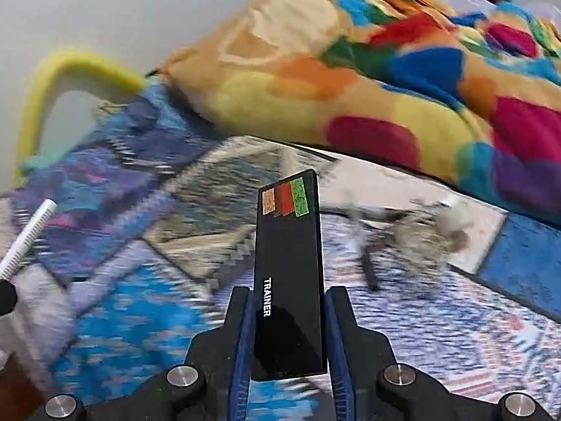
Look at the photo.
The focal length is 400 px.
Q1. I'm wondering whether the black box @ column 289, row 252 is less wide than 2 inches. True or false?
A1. True.

